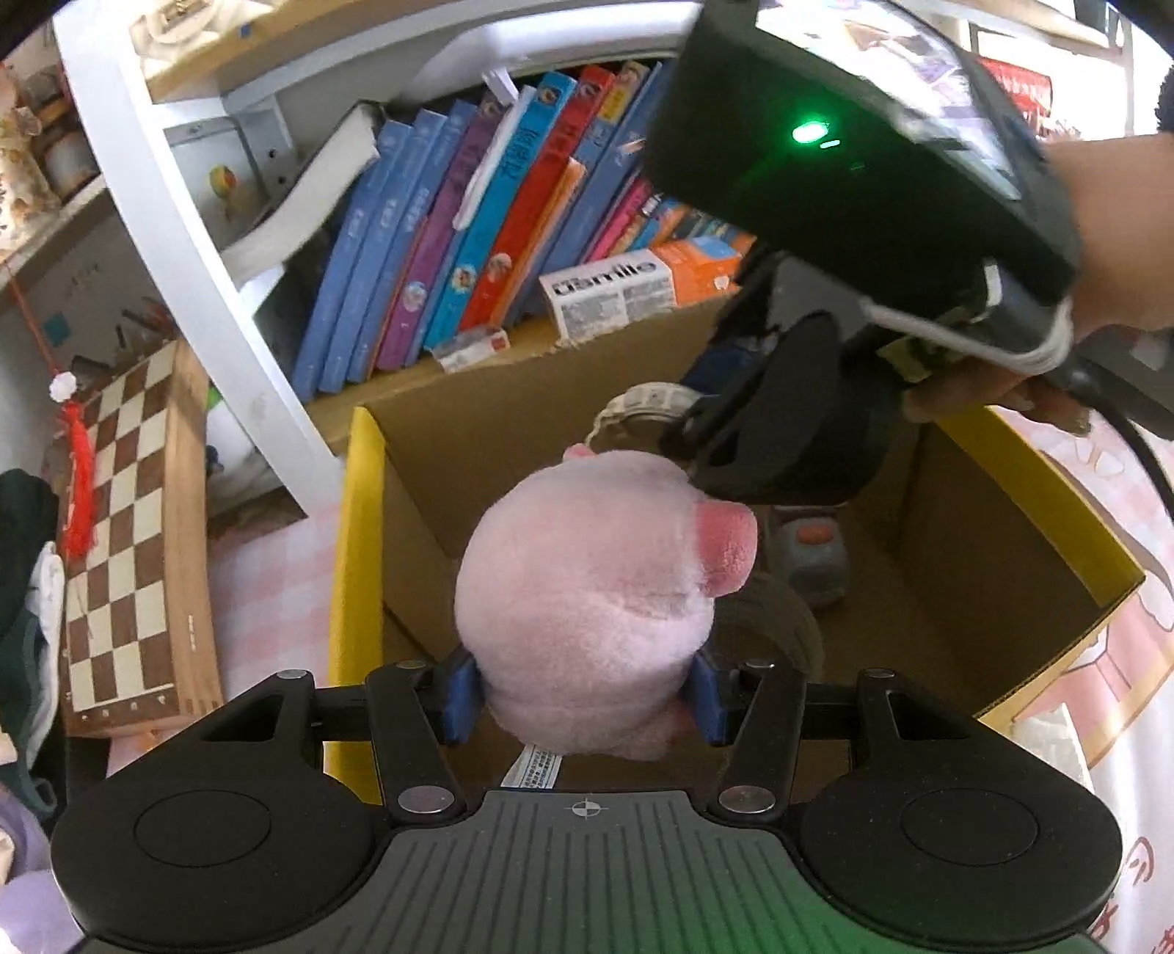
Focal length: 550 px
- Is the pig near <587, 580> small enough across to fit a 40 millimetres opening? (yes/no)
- No
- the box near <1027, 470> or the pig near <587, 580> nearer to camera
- Pretty sure it's the pig.
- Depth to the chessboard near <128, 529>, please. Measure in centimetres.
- Depth: 26.1 centimetres.
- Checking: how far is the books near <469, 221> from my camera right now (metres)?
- Looks like 0.345 metres.
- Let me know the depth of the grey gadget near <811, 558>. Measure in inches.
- Estimated at 8.8 inches.
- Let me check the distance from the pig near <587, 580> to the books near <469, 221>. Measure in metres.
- Best guess: 0.333 metres.
